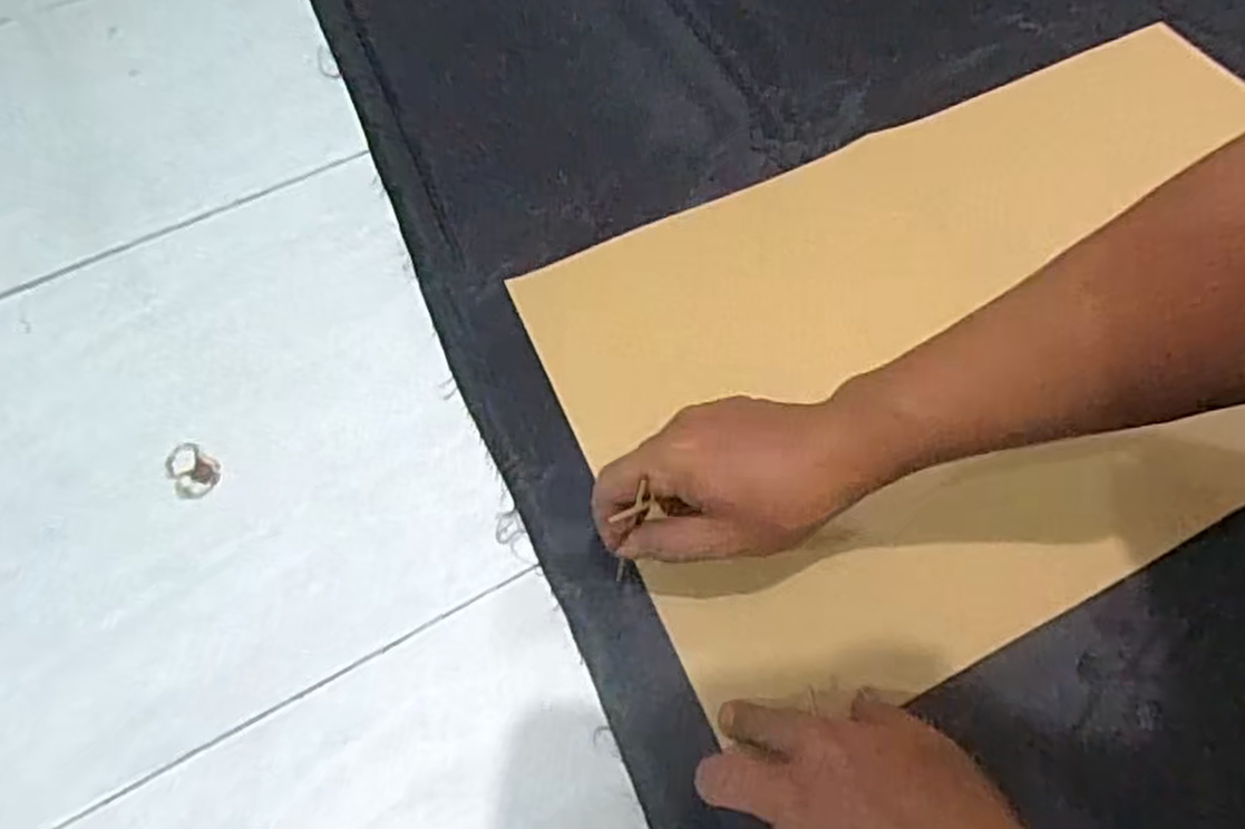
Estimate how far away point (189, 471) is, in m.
0.520
